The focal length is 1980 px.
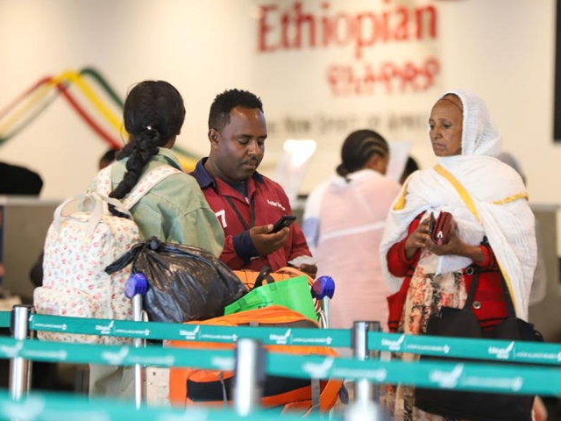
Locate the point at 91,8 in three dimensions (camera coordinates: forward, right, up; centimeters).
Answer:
(2044, -194, 208)

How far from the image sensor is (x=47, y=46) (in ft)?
68.4

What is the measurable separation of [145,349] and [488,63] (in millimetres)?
12307

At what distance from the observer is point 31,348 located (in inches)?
179

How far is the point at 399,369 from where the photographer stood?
399 centimetres

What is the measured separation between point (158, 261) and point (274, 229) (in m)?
0.78

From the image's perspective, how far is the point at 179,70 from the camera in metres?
19.3

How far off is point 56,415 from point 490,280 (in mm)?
3606

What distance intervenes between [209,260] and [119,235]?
0.97ft

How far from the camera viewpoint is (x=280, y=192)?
23.7ft

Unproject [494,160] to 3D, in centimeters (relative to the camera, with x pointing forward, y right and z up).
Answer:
(689, 74, 17)

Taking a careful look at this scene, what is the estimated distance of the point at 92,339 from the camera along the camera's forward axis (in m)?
5.93

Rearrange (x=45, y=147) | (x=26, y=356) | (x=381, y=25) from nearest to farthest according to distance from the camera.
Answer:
(x=26, y=356) → (x=381, y=25) → (x=45, y=147)

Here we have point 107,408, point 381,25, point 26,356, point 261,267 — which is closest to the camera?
point 107,408

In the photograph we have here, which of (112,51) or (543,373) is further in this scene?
(112,51)

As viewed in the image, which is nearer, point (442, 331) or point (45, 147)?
point (442, 331)

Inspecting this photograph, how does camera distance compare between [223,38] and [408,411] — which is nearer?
[408,411]

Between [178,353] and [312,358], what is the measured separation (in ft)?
0.98

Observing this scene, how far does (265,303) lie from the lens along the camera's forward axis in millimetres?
5778

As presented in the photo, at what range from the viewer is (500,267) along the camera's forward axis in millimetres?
6574

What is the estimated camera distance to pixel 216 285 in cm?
568

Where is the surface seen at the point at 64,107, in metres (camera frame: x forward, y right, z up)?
(20.39, -2.22, 1.06)

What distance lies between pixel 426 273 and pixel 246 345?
10.1ft
